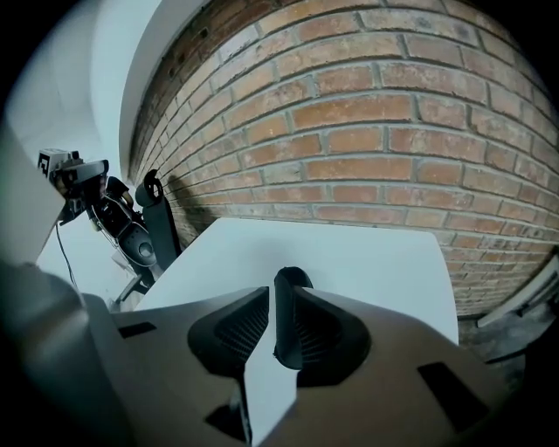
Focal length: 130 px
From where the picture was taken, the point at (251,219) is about 0.521 m away.
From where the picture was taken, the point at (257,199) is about 0.439 m away.
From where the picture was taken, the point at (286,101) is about 0.215 m away.
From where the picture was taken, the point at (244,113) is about 0.265 m away.
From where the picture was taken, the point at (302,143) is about 0.264 m away.
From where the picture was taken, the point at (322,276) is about 0.265 m away.
